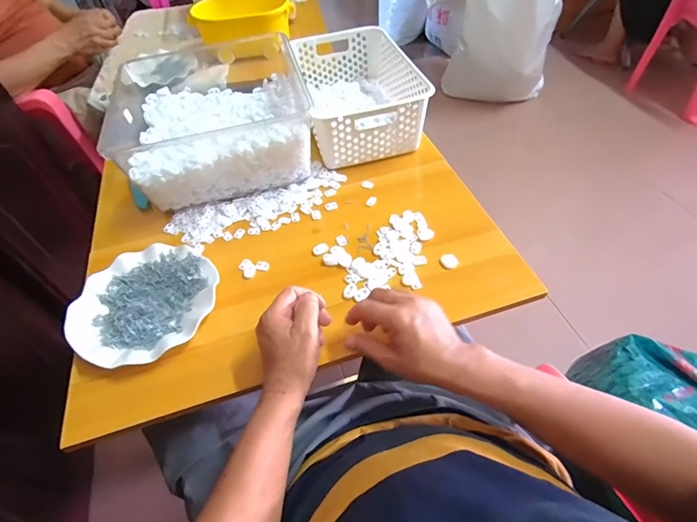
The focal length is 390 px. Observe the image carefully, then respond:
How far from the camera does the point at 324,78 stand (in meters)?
0.842

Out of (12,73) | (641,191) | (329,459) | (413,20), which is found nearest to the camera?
(329,459)

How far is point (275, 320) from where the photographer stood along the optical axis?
1.370 ft

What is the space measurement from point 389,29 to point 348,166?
5.832 feet

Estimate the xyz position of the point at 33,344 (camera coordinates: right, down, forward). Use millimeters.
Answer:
(-633, 168, 789)

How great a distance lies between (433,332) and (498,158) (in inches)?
57.94

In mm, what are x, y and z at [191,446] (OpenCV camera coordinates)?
(-200, 237, 499)

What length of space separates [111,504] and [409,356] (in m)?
0.803

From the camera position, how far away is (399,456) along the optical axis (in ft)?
1.146

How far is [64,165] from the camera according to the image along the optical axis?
3.338 feet

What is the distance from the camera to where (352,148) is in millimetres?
656

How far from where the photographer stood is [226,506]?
32.8 cm

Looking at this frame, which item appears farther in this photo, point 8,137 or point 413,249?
point 8,137

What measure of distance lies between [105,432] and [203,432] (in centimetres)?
11.6

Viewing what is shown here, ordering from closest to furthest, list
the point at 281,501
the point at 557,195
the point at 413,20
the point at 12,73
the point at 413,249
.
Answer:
the point at 281,501, the point at 413,249, the point at 12,73, the point at 557,195, the point at 413,20

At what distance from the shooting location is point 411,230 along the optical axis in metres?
0.582

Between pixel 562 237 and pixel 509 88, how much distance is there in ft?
2.116

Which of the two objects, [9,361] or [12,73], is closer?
[9,361]

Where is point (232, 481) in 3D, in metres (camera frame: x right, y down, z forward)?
(-0.101, 0.192, 0.342)

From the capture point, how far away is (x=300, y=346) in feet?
1.306

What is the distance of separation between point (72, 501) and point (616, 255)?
61.68 inches

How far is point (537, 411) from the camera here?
1.190 ft

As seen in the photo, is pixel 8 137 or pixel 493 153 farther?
pixel 493 153
